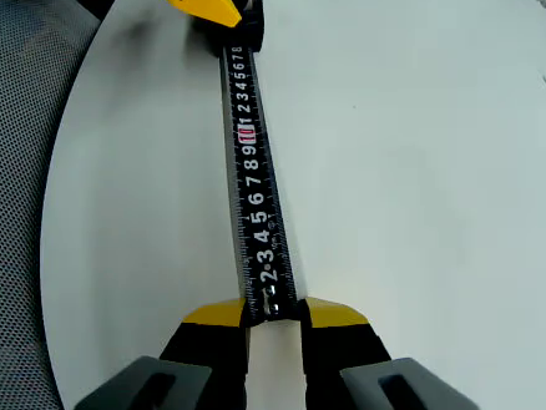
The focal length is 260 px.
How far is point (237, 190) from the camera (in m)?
0.129
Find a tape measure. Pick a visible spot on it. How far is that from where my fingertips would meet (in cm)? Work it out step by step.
Where the fingertips would meet: pixel (275, 296), depth ≈ 12.5 cm
Tape measure: pixel (259, 233), depth ≈ 12.0 cm
Ahead = object depth - fingertip depth = 12.0 - 12.5 = -0.5 cm
Right of the fingertips ≈ -0.7 cm
Down from the fingertips ≈ -3.5 cm
Straight-line distance = sqrt(ahead^2 + right^2 + down^2) = sqrt((-0.5)^2 + (-0.7)^2 + (-3.5)^2) = 3.6 cm
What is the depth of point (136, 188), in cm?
15.3
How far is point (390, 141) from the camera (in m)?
0.159
